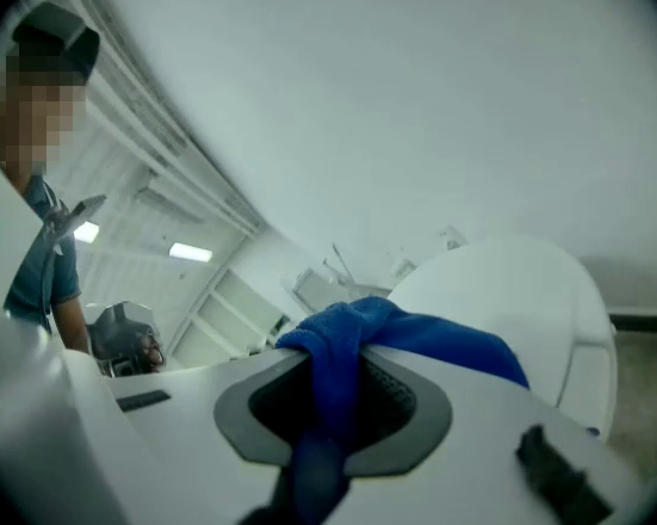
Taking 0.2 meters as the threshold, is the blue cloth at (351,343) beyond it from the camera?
Nope.
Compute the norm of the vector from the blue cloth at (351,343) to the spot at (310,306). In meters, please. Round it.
I'd say 0.7 meters.
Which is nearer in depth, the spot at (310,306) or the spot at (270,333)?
I'd say the spot at (310,306).
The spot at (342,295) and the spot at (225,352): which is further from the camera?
The more distant is the spot at (225,352).
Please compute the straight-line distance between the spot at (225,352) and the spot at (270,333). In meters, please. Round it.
Roughly 1.4 meters.
